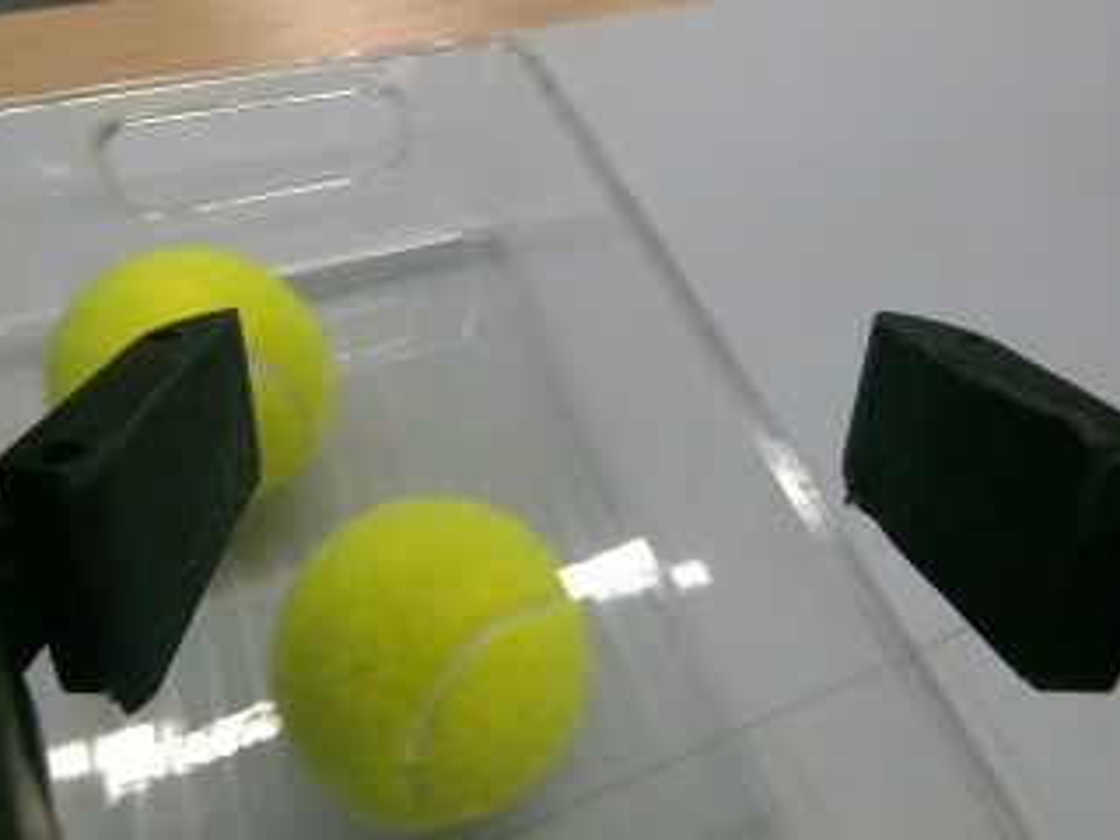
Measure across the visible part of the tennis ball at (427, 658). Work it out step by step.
Real size ≈ 6.1 cm
Endpoints: (318, 549), (541, 772)
Apparent size = √((541 − 318)² + (772 − 549)²) = 315 px
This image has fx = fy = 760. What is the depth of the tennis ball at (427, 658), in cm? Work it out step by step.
Depth = focal length × real size ÷ apparent size = 760 × 6.1 ÷ 315 = 14.7 cm
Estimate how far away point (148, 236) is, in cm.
23.3
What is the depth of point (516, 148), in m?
0.302
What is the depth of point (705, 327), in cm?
26.3
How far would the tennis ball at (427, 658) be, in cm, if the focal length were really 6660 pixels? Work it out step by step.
Depth = focal length × real size ÷ apparent size = 6660 × 6.1 ÷ 315 = 129.0 cm
